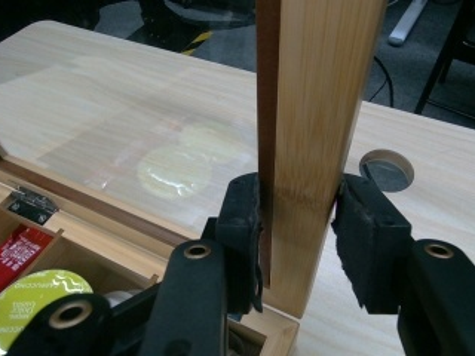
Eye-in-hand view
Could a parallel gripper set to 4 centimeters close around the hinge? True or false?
True
